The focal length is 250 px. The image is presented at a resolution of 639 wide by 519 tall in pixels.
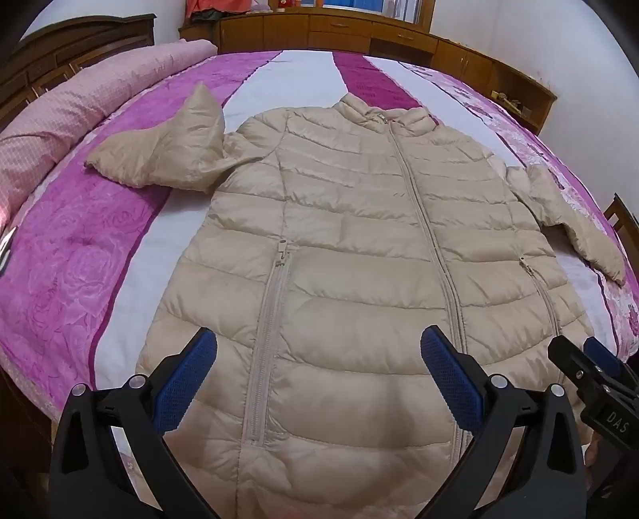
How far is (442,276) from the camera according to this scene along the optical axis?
0.18 meters

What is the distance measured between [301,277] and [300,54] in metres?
1.32

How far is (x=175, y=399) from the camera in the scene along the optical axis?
2.50 inches

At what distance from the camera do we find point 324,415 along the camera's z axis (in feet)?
0.41

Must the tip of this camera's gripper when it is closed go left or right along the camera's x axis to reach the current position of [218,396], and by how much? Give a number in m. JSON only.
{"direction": "left", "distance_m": 0.061}

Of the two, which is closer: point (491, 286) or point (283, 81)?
point (491, 286)

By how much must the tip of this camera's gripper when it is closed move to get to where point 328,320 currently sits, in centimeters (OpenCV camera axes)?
(0.8, 0.3, 2.6)

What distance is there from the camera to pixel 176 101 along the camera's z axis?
47.1 cm

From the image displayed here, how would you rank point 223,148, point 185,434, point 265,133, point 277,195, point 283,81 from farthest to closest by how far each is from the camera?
point 283,81, point 265,133, point 223,148, point 277,195, point 185,434

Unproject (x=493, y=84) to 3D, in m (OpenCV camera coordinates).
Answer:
(1.494, -1.508, 1.274)

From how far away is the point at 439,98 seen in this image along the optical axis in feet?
1.89

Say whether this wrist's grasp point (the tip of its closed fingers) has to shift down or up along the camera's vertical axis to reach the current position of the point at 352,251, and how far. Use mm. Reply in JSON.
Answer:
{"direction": "up", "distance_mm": 43}

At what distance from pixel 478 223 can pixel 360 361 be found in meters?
0.21

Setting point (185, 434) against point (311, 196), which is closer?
point (185, 434)

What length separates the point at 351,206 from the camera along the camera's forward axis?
0.760 feet

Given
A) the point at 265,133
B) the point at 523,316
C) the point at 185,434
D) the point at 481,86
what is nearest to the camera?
the point at 185,434

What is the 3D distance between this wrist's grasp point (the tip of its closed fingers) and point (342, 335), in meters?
0.03

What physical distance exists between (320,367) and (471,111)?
2.676 feet

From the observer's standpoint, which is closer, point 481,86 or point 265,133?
point 265,133

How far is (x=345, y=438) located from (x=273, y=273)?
12.4 centimetres

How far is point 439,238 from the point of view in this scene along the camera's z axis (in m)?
0.21

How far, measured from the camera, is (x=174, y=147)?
216mm

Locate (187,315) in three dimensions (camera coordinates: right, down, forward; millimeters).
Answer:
(-92, 38, 153)

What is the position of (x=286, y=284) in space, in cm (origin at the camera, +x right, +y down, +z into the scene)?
(-2.2, 1.6, 17.6)

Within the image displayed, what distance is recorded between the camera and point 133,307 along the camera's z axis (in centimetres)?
16.8

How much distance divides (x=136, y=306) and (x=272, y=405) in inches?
5.66

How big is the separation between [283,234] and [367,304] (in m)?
0.09
